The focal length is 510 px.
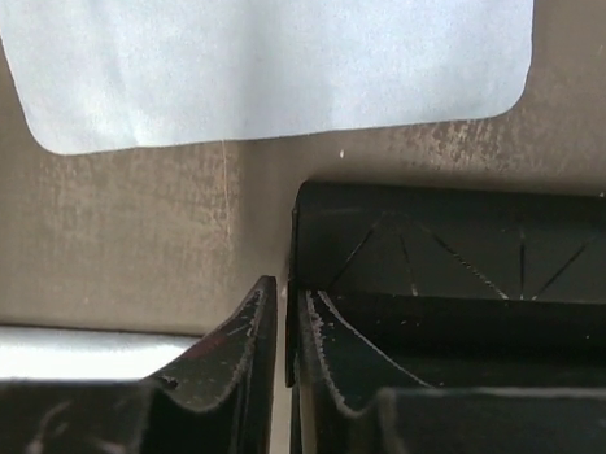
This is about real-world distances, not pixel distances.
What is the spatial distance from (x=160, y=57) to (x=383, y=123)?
0.208 ft

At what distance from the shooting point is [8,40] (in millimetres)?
135

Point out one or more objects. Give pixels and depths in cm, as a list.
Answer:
- black case (508, 276): 13.8 cm

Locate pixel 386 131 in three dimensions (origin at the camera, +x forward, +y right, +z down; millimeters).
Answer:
(142, 23, -27)

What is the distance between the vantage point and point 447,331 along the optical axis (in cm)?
16.1

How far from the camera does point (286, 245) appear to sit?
156mm

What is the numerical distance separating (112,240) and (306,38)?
0.084 meters

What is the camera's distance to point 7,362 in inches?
6.86

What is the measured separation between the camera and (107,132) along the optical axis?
144 millimetres

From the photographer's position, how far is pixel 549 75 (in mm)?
135

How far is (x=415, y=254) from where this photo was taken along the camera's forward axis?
138 mm

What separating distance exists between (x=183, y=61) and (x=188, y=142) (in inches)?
0.87

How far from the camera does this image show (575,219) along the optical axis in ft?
0.446

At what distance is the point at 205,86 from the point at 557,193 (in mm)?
105

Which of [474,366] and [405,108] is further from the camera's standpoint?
[474,366]

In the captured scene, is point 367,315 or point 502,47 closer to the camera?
point 502,47

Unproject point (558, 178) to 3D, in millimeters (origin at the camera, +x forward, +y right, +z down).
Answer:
(146, 74, -14)
